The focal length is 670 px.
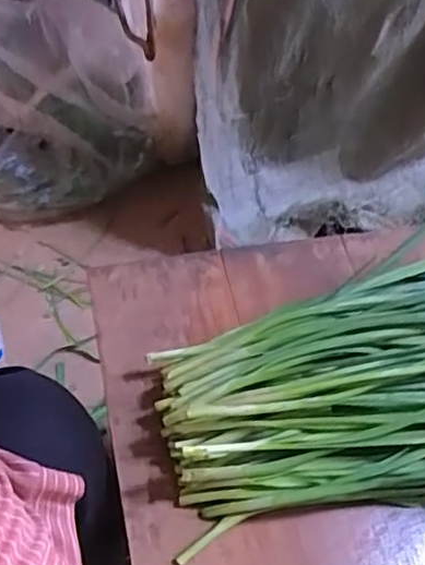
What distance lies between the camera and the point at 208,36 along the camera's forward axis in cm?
82.4

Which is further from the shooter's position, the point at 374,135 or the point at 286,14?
the point at 374,135

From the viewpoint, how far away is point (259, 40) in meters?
0.868

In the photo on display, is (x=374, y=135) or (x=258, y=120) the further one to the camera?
(x=374, y=135)

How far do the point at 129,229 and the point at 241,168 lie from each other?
0.216 metres

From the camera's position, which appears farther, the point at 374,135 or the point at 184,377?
the point at 374,135

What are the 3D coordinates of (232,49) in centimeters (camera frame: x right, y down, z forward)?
(1.9, -27.9, 86.7)

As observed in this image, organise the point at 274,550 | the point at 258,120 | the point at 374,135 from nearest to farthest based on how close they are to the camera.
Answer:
the point at 274,550 < the point at 258,120 < the point at 374,135

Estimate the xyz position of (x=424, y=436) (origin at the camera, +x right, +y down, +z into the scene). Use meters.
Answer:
(0.141, 0.106, 0.461)

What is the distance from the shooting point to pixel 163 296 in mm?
573

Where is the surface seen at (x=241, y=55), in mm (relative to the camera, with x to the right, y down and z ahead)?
(31, -276, 880)

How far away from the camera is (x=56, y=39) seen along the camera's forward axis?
95.9cm

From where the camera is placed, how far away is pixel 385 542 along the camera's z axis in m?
0.470

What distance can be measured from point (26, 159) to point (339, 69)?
1.474 feet

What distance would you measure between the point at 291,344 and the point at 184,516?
0.484 feet

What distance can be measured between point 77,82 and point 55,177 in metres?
0.135

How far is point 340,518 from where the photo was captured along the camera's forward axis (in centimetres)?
47.5

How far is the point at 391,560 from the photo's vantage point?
1.529 ft

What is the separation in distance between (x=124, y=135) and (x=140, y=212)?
0.134 metres

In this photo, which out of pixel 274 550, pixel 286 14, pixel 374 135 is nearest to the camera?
pixel 274 550

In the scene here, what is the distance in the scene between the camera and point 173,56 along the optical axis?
0.912m

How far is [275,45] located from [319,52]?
2.37 inches

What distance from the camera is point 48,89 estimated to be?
0.992m
